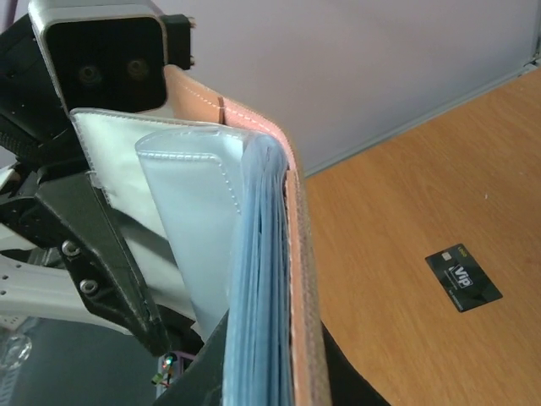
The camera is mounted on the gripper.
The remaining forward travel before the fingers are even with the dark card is 11 inches.
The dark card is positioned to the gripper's right.
